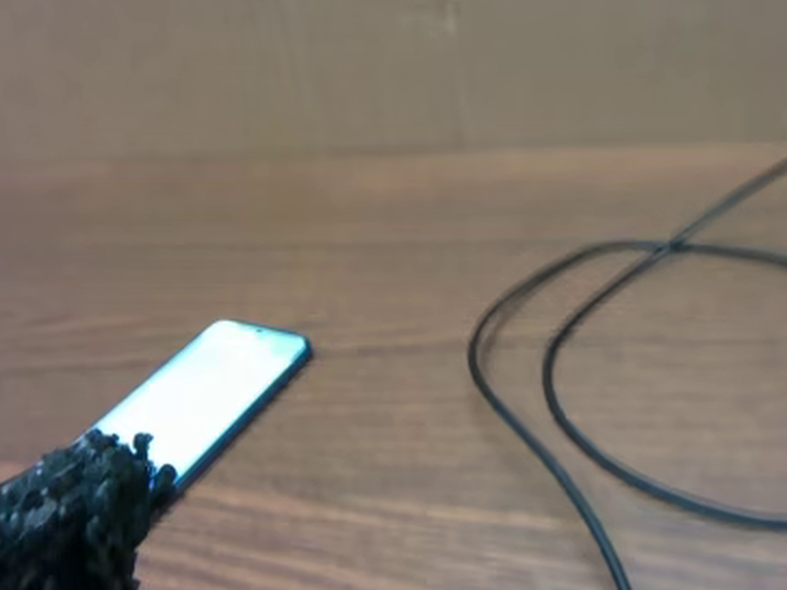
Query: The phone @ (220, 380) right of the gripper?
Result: no
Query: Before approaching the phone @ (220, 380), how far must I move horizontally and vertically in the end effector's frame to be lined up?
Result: left 150 millimeters, down 171 millimeters
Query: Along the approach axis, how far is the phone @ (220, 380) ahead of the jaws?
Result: around 240 millimeters
